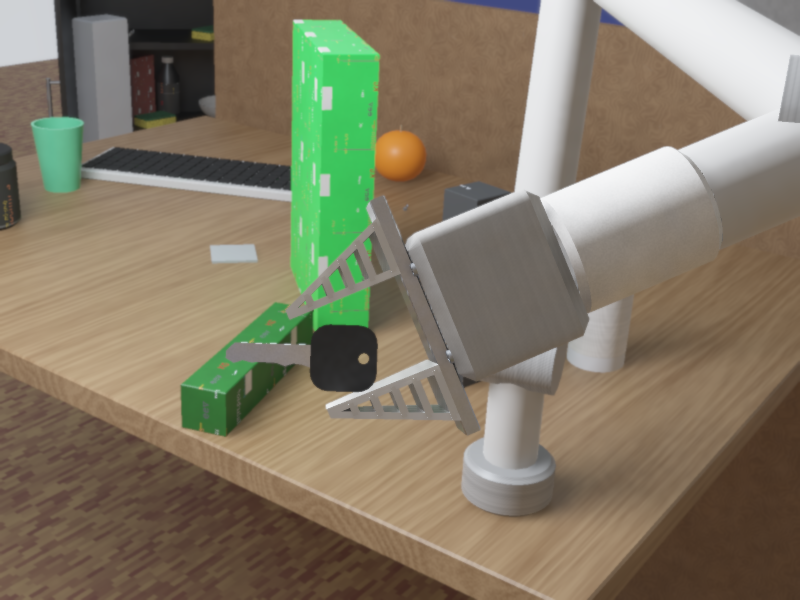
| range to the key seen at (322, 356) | 397 millimeters |
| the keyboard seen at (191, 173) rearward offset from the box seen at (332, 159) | 521 millimeters |
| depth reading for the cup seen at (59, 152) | 1459 millimeters |
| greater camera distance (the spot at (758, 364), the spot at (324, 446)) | the spot at (758, 364) |
